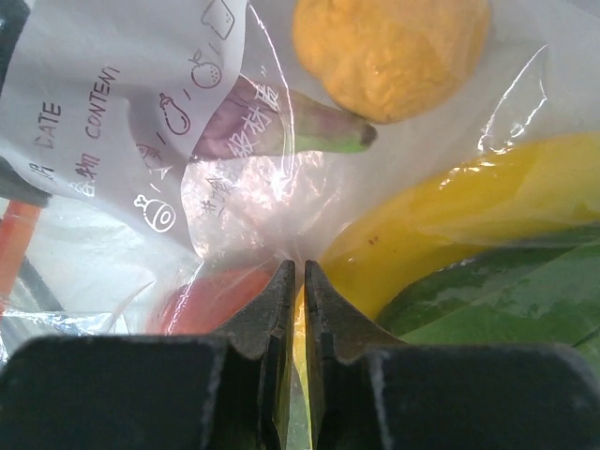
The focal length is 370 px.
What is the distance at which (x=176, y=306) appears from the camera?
0.167 m

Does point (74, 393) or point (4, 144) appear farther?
point (4, 144)

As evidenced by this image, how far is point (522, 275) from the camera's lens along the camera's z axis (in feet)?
0.439

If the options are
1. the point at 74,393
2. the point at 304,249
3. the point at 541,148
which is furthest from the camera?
the point at 304,249

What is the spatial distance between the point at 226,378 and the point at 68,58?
0.386 feet

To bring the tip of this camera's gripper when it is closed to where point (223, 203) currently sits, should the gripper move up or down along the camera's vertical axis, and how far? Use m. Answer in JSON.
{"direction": "up", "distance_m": 0.025}

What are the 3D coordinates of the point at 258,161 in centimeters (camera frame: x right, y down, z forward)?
(-1.8, -2.5, 14.8)

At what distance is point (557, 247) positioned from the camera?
0.435ft

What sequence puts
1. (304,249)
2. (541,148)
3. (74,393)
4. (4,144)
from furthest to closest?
(304,249) > (541,148) > (4,144) > (74,393)

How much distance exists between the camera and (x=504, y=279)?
136 millimetres

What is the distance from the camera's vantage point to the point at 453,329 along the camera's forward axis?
139 mm

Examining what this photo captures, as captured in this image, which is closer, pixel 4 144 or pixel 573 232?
pixel 4 144

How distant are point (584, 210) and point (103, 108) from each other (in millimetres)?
167

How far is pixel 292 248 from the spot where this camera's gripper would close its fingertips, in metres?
0.011

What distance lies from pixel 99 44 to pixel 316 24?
0.070m

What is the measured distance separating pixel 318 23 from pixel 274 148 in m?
0.049

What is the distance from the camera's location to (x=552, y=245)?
0.134m

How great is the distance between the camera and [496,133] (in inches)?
5.61

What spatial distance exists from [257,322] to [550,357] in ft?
0.206

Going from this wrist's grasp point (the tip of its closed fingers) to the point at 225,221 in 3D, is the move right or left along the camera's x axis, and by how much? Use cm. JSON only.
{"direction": "left", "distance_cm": 3.0}

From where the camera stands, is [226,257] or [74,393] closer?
[74,393]

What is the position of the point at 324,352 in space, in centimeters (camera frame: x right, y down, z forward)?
(0.4, 2.2, 6.4)

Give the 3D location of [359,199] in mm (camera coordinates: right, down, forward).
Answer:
(24, -11, 155)

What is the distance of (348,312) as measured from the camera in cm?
9.1

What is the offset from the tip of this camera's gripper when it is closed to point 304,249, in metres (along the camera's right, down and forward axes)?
(0.002, -0.006, 0.008)

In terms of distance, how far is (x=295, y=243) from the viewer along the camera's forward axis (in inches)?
6.19

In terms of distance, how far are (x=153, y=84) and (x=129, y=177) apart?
0.112 feet
